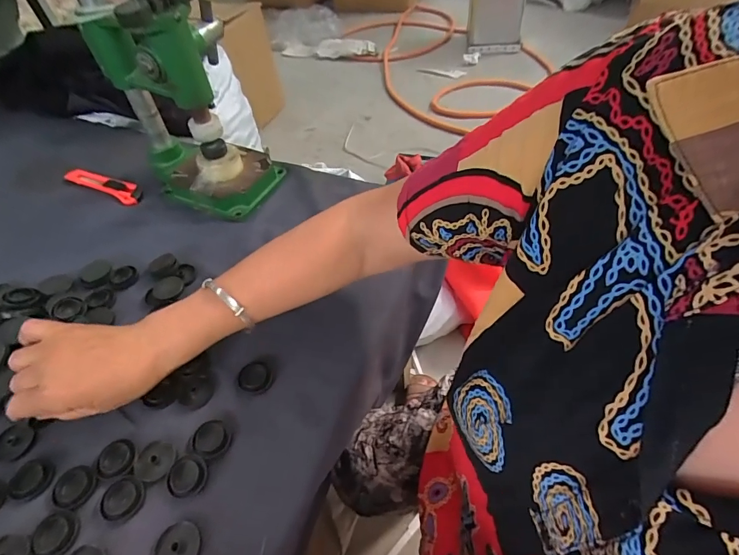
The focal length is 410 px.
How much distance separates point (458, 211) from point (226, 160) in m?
0.38

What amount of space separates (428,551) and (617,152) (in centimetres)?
41.3

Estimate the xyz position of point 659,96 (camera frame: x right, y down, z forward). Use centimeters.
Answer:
(12.5, -7.8, 17.7)

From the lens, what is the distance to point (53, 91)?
0.72 meters

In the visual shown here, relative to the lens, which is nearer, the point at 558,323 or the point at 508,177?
the point at 558,323

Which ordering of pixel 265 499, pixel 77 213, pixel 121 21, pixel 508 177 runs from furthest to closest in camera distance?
1. pixel 77 213
2. pixel 121 21
3. pixel 265 499
4. pixel 508 177

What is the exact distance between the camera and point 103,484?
33.6 cm

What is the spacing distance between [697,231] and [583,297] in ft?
0.18

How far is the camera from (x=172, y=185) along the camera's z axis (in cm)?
58.2

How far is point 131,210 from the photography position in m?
0.57

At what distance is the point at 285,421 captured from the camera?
36.8cm

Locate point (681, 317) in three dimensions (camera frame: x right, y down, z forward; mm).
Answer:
(125, 16, 163)

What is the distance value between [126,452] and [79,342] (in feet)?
0.34

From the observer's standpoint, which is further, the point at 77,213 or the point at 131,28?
the point at 77,213

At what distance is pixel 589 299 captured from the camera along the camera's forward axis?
0.680 feet

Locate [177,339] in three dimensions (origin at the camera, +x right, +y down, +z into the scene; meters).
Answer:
(-0.165, 0.053, 0.352)

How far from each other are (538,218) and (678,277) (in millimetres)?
80

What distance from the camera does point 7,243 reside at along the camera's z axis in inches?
21.14

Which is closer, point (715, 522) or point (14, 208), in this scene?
point (715, 522)

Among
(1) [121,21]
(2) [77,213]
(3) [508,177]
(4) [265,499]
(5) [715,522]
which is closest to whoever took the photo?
(5) [715,522]

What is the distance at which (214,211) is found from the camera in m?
0.54

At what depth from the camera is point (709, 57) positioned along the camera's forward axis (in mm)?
173

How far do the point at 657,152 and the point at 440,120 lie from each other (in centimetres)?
160.4
